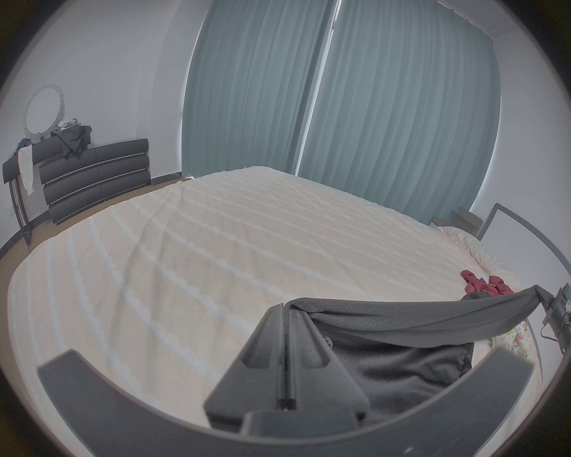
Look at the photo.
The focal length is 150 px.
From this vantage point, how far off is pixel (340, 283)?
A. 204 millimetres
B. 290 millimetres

B

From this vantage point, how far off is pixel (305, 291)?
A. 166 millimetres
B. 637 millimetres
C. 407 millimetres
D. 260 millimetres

D

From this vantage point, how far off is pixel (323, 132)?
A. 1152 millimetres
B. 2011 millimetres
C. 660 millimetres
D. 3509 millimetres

A

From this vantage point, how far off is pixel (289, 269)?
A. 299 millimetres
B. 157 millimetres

A

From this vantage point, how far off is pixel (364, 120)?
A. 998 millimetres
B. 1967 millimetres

A

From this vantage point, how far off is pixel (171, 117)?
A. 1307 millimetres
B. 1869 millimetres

A

